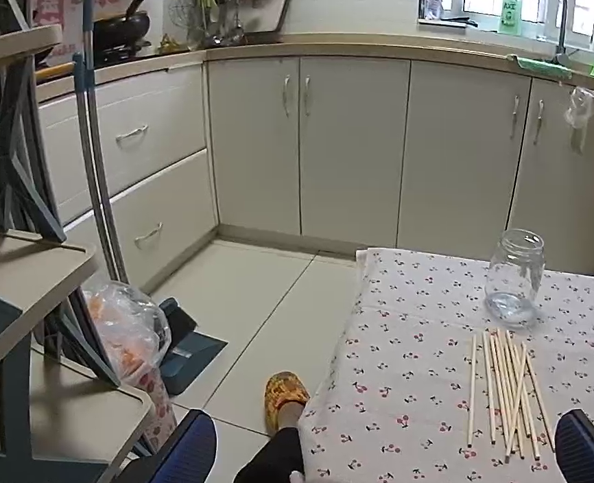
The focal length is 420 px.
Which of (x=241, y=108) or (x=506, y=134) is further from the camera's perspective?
(x=241, y=108)

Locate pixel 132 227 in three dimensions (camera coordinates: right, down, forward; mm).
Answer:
(-539, -57, 1305)

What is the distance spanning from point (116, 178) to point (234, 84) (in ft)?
1.832

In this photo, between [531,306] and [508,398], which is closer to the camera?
[508,398]

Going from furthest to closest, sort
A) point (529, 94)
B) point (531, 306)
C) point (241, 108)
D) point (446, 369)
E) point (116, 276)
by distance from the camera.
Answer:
1. point (241, 108)
2. point (529, 94)
3. point (116, 276)
4. point (531, 306)
5. point (446, 369)

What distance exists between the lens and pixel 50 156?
0.964 m

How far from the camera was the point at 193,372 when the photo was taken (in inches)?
43.12

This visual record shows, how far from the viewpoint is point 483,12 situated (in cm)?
157.3

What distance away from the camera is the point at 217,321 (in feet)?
4.381

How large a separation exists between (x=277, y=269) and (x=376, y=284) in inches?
36.50

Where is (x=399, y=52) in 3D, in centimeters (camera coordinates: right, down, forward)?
(29.2, -60.1, 121.0)

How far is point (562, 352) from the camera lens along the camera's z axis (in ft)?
1.637

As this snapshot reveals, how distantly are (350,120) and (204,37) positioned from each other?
962mm

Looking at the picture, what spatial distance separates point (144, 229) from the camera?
136.3 centimetres

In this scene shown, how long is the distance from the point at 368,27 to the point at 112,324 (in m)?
1.591

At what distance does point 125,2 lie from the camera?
5.322 feet

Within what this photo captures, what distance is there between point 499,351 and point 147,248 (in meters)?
1.185

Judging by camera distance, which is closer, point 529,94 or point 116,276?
point 116,276

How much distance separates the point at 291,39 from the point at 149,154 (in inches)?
34.57

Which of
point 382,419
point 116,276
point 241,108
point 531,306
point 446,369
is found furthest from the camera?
point 241,108

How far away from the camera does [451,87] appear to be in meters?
1.195

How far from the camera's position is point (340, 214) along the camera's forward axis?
5.112 ft

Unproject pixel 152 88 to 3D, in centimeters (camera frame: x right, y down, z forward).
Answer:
(-48.6, -50.0, 126.9)
